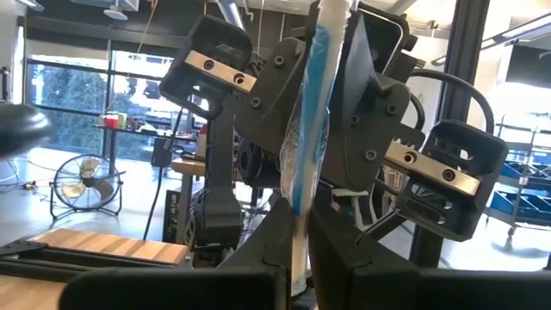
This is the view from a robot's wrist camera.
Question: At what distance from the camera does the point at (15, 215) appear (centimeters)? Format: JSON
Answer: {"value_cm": 249.2}

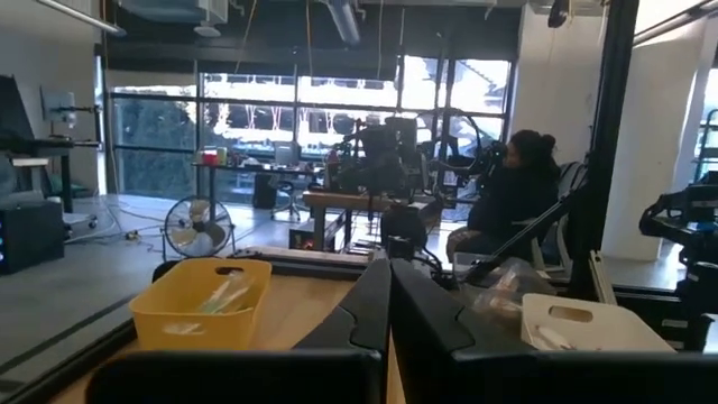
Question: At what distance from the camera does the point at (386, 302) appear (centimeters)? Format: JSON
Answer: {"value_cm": 7.5}

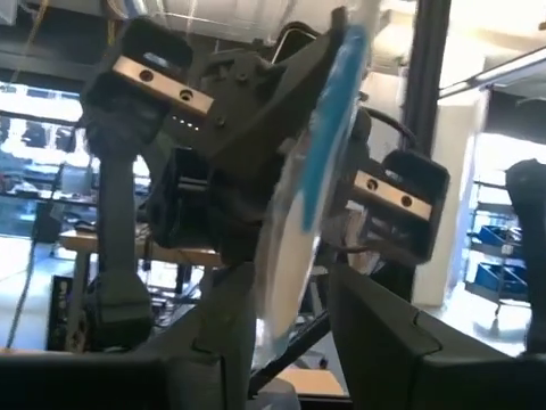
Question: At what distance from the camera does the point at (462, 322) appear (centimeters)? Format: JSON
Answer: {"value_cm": 359.3}

